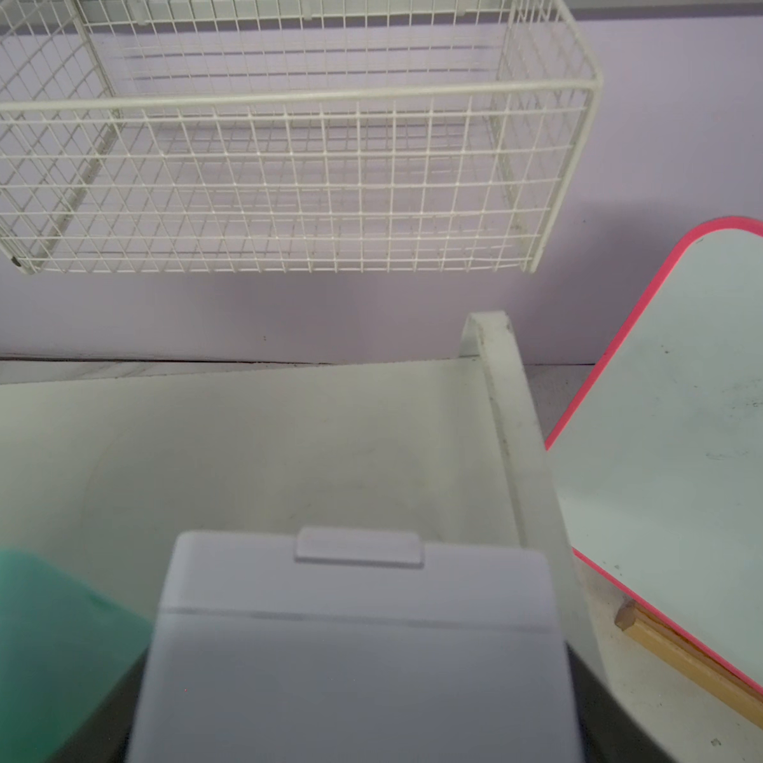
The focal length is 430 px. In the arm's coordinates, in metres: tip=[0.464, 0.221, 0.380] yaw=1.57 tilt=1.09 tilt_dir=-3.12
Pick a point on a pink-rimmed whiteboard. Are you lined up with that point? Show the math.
Pink-rimmed whiteboard: pixel (758, 443)
Where the gripper would land if lowered straight down: (357, 632)
Offset right in the image ~ 0.245 m
Offset up in the image ~ 0.109 m
Image right, in the arm's axes = (cos(yaw), sin(yaw)) = (cos(1.57), sin(1.57)) = (0.001, 1.000)
Image up, in the arm's axes = (-sin(yaw), cos(yaw)) = (-1.000, 0.001)
Move = offset right * image right + offset up * image up = 0.245 * (0.001, 1.000) + 0.109 * (-1.000, 0.001) = (-0.109, 0.245) m
Target = tip + move = (0.464, 0.221) + (-0.109, 0.245) = (0.355, 0.466) m
Distance to move = sqrt((-0.109)**2 + 0.245**2) = 0.268 m
Lined up (within 0.02 m)? 0.268 >= 0.02, so no
